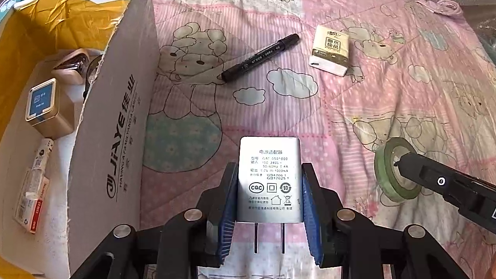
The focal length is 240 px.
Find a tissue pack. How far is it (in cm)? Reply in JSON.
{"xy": [330, 50], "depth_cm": 31.8}
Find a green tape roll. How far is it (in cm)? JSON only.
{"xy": [387, 175], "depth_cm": 14.3}
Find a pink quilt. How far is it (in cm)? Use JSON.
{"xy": [405, 62], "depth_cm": 38.5}
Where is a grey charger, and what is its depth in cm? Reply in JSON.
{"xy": [269, 180], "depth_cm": 10.5}
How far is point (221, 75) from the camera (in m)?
0.292
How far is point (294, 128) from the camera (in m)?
0.273
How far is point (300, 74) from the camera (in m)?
0.319
